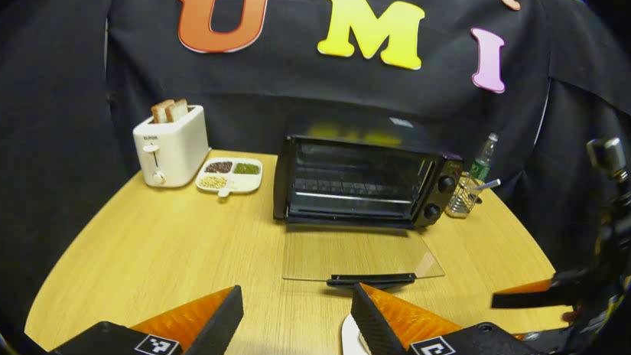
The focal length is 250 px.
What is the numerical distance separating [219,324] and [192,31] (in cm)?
78.8

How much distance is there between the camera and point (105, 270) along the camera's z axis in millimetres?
253

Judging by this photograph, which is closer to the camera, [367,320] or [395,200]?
[367,320]

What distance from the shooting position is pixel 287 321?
0.888 ft

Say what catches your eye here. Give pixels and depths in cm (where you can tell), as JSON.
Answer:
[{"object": "bench", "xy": [162, 251], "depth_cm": 32.7}, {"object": "dark handle", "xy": [371, 280]}]

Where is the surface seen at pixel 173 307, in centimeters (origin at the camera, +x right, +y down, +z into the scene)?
(-19.1, 19.7, 24.5)

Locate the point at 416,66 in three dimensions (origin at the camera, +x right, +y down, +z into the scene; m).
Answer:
(0.321, -0.402, 0.655)

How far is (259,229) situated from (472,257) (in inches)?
16.69

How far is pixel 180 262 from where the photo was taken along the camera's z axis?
319mm

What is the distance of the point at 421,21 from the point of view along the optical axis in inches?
22.94

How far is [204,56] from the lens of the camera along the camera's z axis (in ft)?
1.900

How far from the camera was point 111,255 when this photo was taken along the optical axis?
283mm

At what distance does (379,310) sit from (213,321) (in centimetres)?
8.5

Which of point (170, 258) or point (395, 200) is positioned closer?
point (170, 258)

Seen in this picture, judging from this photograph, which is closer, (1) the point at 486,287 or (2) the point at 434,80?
(1) the point at 486,287

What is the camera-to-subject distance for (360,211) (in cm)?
44.2

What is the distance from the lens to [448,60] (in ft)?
2.099

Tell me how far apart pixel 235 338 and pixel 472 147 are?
0.967m
